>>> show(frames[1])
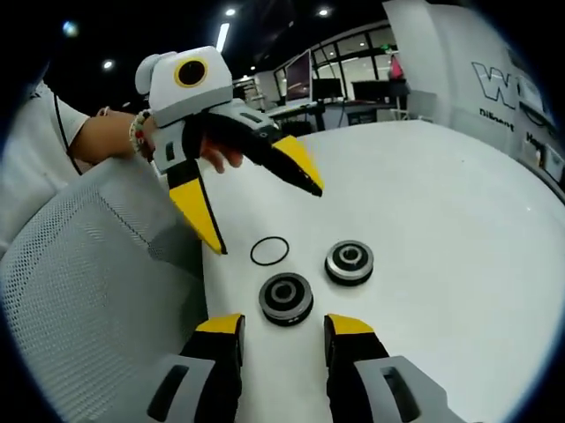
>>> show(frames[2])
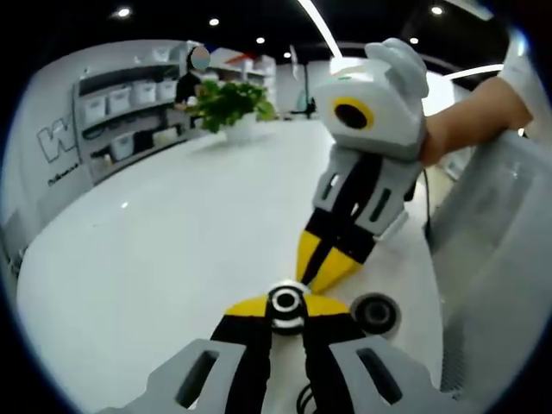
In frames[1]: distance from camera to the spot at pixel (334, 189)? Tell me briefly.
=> 27.9 centimetres.
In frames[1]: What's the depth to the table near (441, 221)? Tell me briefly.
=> 17.7 centimetres, roughly.
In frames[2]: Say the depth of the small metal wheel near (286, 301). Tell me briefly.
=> Maybe 12.1 centimetres.
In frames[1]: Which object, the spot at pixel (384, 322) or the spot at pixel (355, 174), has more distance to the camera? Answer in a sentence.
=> The spot at pixel (355, 174), it's more distant.
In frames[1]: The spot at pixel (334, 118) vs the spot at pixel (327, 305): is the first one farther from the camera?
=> yes
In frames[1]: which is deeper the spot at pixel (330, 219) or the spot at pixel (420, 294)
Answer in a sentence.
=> It would be the spot at pixel (330, 219).
